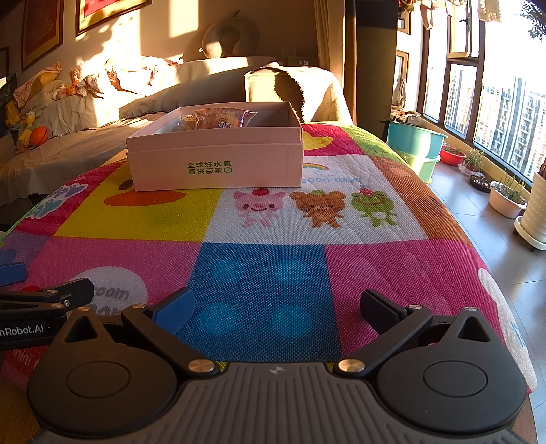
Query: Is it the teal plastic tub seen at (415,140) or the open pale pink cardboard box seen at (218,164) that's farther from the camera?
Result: It would be the teal plastic tub.
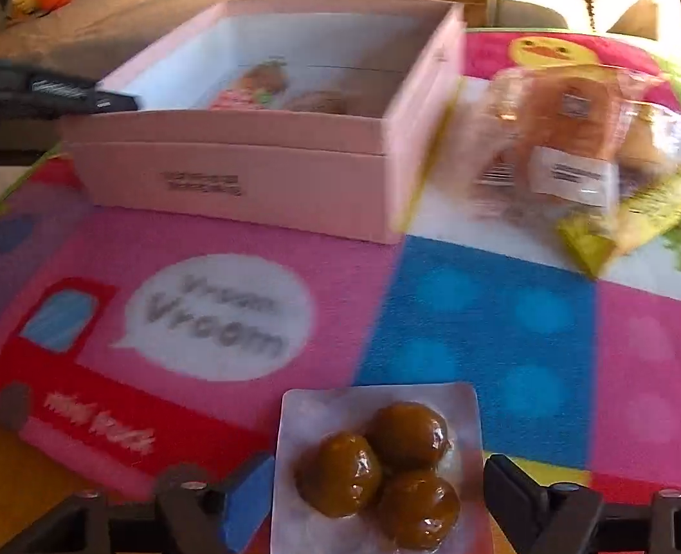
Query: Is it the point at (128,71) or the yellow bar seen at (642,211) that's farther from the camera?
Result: It would be the point at (128,71).
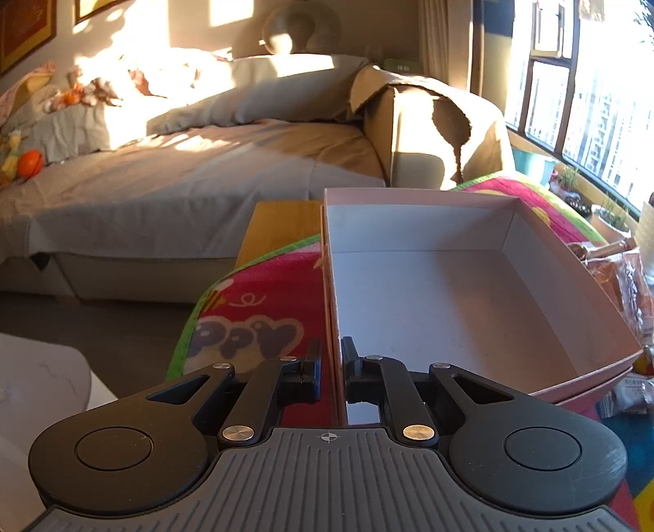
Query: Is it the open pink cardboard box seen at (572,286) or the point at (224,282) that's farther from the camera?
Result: It would be the point at (224,282).
